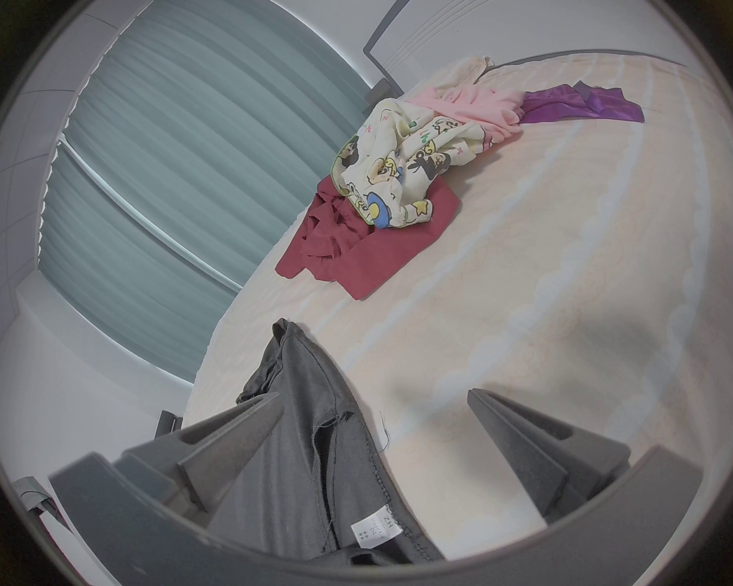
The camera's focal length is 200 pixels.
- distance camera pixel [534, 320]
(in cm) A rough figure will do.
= 9
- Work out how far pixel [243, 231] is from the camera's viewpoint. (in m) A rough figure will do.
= 1.34
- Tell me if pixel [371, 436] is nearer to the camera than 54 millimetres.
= no
